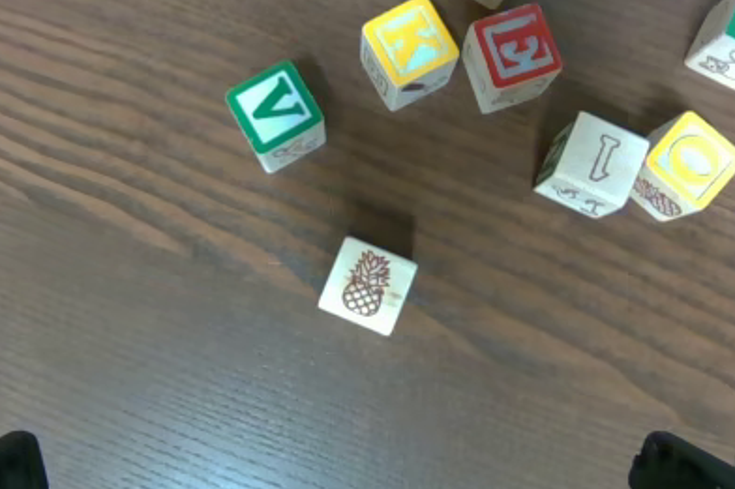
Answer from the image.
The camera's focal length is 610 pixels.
Query: Suppose the frame gets spun around a half turn. Would the yellow cube at (x=692, y=162) then be to the left or right of the block at (x=409, y=47)?
Result: left
Query: If the robot exchanged the positions of the block at (x=409, y=47) and the yellow cube at (x=692, y=162), would the block at (x=409, y=47) appear on the right or left of the yellow cube at (x=692, y=162)?
Result: right
